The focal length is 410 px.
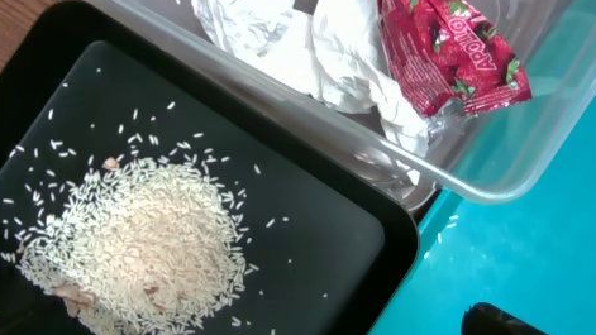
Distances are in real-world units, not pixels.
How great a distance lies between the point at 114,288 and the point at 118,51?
165 mm

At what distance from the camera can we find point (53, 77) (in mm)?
275

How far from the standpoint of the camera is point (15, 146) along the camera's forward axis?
0.277 m

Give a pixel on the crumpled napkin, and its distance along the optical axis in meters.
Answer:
[243, 22], 0.217 meters

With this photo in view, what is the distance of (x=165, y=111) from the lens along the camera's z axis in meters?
0.278

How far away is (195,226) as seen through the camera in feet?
0.880

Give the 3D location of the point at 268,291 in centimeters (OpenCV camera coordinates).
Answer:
(-1.9, 8.0, 26.4)

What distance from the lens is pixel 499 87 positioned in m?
0.207

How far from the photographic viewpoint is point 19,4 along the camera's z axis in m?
0.293

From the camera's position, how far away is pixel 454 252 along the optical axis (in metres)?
0.267

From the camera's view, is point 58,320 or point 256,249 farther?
point 256,249

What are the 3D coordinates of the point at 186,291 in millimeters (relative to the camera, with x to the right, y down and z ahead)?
(-73, 81, 263)

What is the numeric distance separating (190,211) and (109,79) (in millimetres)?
111

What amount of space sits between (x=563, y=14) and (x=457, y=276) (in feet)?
0.586

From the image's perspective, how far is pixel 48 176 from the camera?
0.898 ft

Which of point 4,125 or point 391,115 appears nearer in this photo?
point 391,115

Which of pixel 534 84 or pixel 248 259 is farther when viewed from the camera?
pixel 248 259

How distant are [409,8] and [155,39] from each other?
0.530 feet
